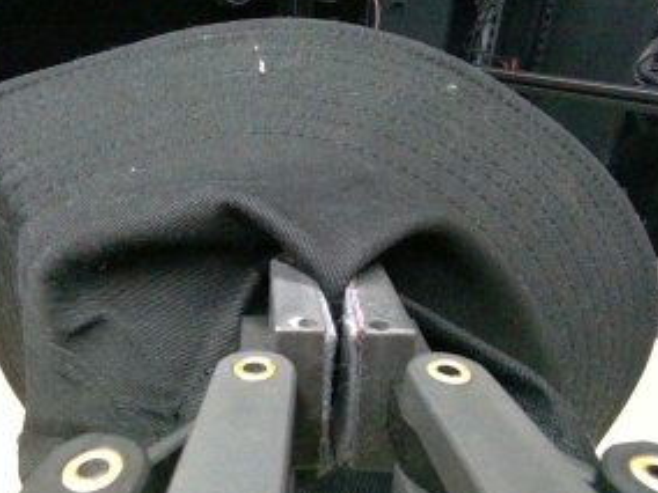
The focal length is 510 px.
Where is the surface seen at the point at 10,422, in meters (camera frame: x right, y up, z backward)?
(-0.245, -0.136, -0.359)

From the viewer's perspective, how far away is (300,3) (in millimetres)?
1504

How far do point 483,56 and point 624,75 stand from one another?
0.447 m

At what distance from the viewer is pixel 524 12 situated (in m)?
1.820

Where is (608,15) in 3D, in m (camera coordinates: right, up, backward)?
(0.873, 0.732, -1.697)

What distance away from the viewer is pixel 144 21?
1.248 meters

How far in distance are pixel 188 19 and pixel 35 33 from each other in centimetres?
41.4

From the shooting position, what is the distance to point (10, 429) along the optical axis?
1.159 ft

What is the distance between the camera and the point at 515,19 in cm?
184.1

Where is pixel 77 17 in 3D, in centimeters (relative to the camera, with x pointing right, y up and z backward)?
(-59.1, 54.1, -112.2)

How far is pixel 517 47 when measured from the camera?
1.869m

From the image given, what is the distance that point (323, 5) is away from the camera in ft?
5.006

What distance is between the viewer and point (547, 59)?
183.6cm

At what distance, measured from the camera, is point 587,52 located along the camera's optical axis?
69.34 inches

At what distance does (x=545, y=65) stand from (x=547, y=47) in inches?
2.37
